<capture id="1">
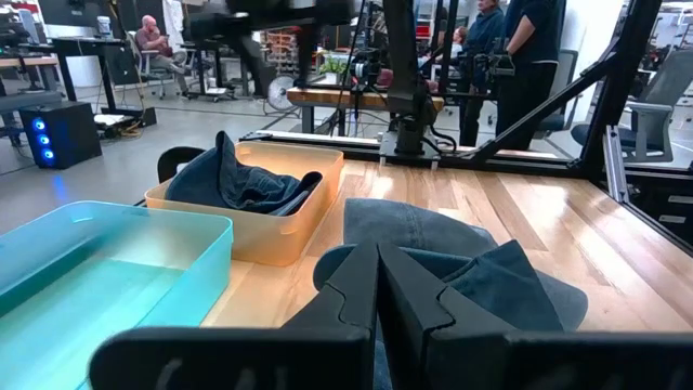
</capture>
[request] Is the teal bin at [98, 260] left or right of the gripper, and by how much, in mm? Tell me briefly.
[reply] From here, 293 mm left.
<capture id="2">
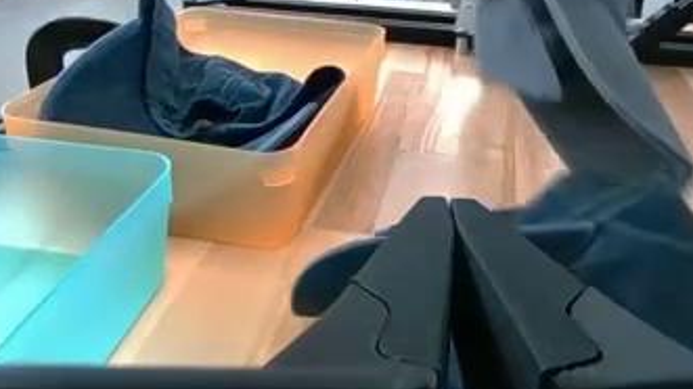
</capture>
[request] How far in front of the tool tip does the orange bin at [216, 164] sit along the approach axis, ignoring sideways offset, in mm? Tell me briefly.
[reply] 246 mm along the approach axis.
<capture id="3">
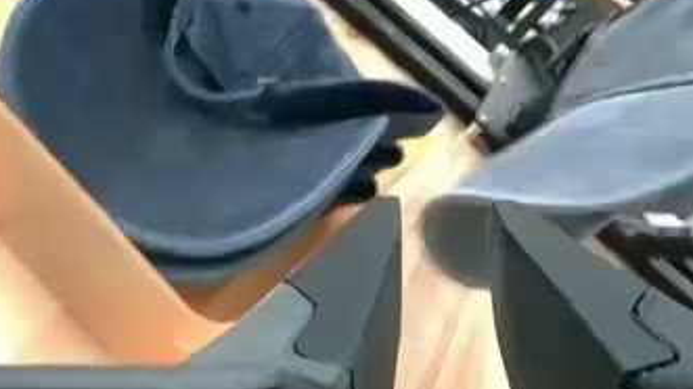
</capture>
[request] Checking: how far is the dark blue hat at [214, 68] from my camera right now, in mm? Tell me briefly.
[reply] 370 mm or so.
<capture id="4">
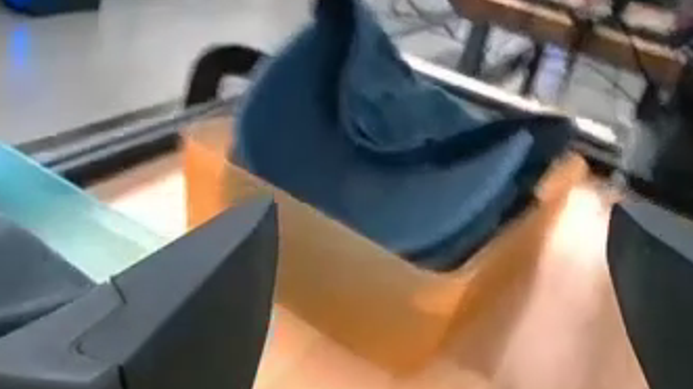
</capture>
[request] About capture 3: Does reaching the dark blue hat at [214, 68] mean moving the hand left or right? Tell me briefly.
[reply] The dark blue hat at [214, 68]? left.
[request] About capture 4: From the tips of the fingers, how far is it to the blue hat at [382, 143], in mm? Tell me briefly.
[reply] roughly 354 mm
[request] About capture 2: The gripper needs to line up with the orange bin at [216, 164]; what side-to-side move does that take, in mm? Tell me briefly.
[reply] Should be 110 mm left.
